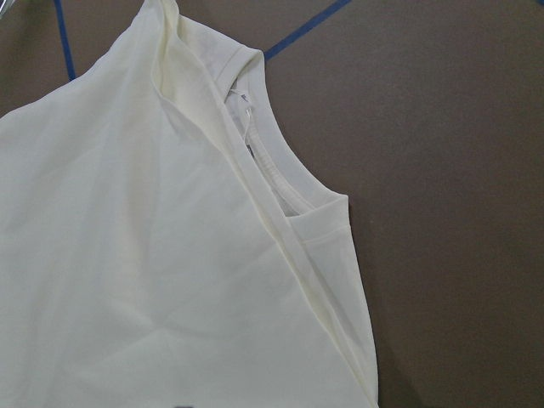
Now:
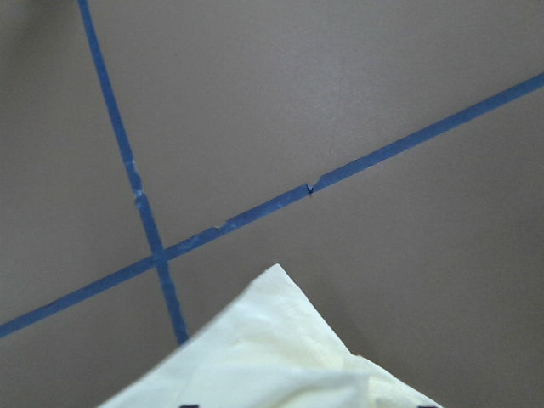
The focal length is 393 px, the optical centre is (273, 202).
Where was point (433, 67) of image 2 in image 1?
out of view
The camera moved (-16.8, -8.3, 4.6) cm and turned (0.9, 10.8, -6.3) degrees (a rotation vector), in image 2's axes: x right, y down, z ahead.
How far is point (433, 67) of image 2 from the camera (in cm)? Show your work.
In image 1: out of view, so can't triangulate
Depth ~ 32.7 cm
